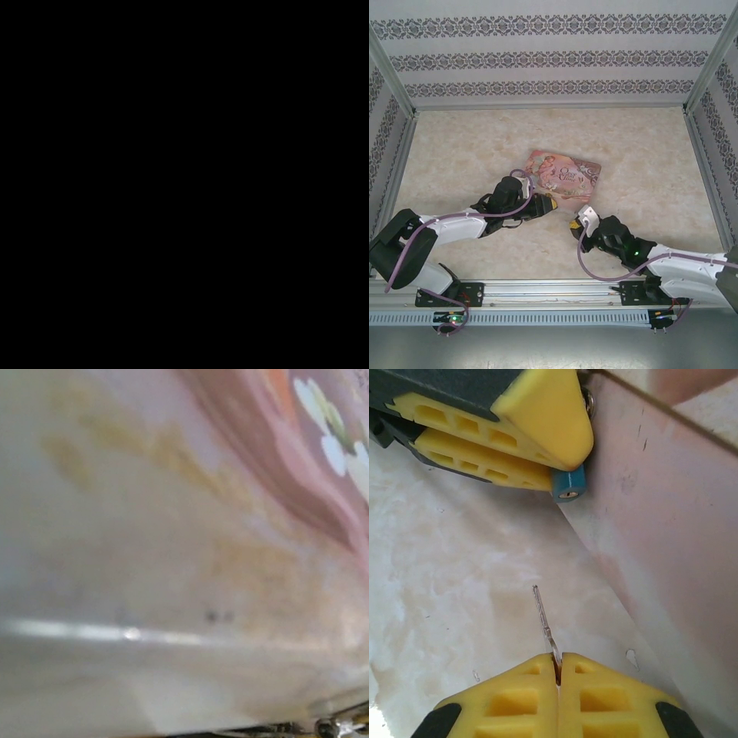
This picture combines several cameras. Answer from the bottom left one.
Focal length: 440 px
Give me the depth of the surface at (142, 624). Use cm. Maybe 3.6 centimeters.
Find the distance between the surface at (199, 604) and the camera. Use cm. Maybe 3.8 centimeters.
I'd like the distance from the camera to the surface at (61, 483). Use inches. 1.5 inches from the camera.
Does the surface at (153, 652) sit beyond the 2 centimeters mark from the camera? yes
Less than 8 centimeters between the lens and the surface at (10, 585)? yes
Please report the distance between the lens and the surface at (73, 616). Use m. It's 0.035 meters away.
